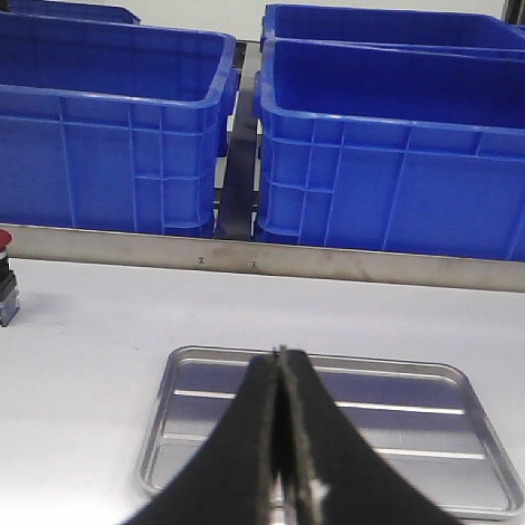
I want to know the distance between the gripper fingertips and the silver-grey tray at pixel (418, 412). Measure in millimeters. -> 323 mm
